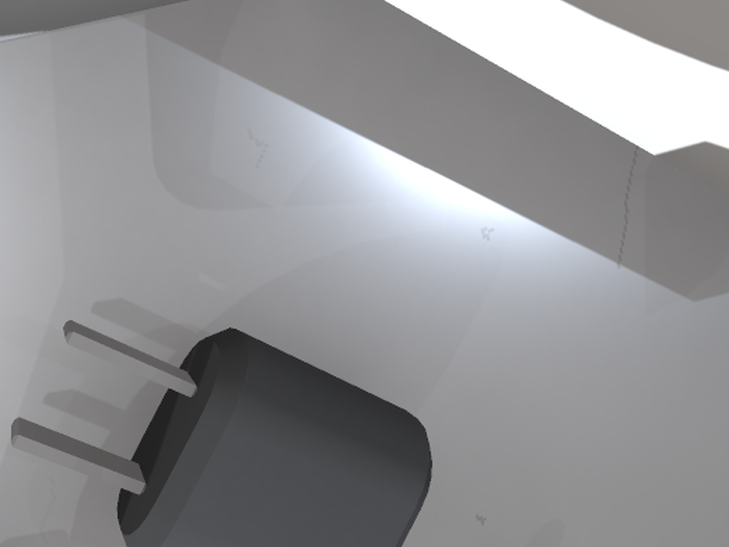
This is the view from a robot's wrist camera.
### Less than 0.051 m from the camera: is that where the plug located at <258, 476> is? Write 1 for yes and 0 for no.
0

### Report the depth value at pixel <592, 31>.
0.097 m

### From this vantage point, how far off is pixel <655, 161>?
0.136 m

